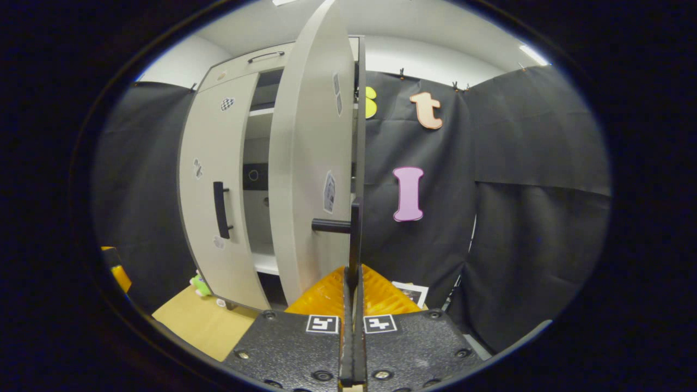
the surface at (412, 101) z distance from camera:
82.2 cm.
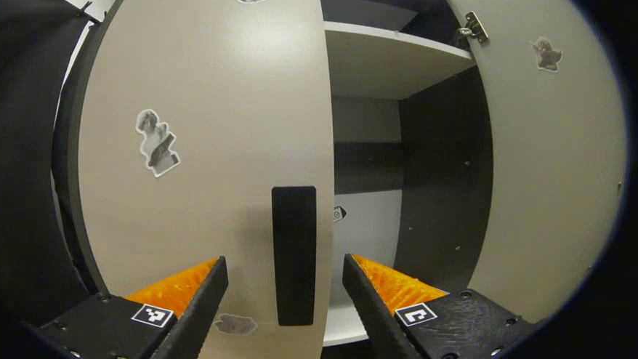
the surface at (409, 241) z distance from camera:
52.6 cm.
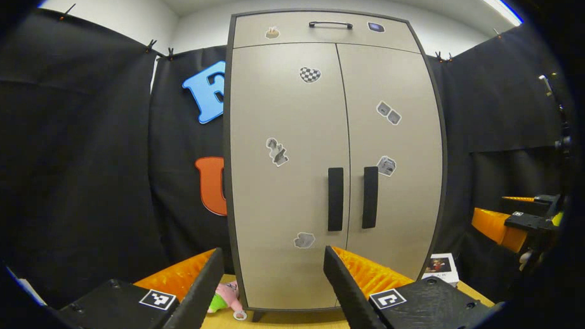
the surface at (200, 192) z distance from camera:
93.1 cm.
